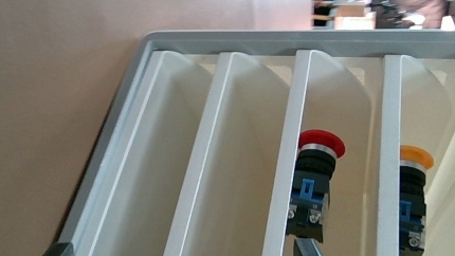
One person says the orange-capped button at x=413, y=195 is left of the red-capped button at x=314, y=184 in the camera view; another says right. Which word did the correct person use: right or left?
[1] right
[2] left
1
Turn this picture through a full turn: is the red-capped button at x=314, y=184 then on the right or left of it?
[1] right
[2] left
1
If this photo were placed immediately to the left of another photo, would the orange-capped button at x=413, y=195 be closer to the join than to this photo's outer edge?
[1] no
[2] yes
2
